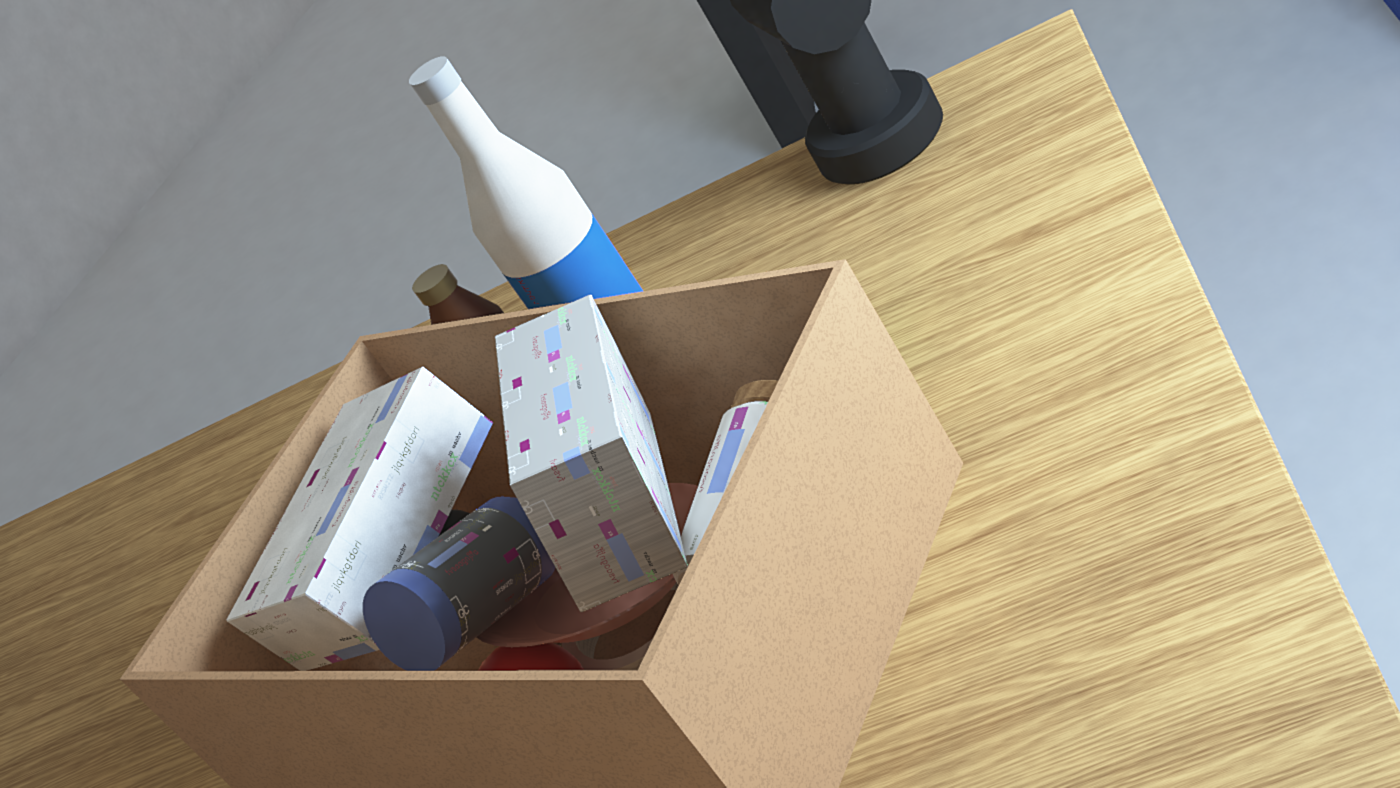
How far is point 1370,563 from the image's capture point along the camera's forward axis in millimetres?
1923

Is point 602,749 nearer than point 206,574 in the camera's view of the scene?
Yes

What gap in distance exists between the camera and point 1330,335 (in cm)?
220.3

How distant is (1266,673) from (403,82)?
3.76 metres

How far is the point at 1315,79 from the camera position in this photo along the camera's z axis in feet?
8.53

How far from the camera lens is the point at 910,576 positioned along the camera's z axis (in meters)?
1.07

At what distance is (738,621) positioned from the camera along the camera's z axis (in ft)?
3.04

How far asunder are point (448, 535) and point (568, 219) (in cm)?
27.0

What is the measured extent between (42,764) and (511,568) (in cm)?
53.6

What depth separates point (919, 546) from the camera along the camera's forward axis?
1.08 metres

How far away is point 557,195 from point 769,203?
0.941ft

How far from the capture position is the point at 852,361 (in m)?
1.04

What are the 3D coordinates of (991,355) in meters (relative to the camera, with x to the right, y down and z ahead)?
(0.191, -0.025, 1.197)

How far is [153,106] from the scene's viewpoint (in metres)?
4.75

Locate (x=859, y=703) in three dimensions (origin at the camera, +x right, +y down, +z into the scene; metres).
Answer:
(0.088, 0.171, 1.010)

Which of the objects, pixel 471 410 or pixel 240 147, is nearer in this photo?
pixel 471 410

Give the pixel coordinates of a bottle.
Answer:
[456, 586]

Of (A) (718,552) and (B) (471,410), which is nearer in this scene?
(A) (718,552)
